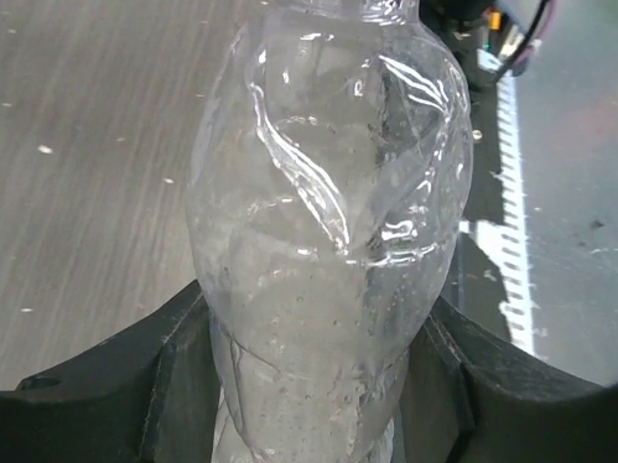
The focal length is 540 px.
| greater camera distance (the spot at [503, 22], the spot at [451, 336]) | spot at [503, 22] |
| viewer distance to the spot at [8, 161] (cm) | 25.7 |
| the spot at [300, 170] or the spot at [87, 154] nearer camera | spot at [300, 170] |
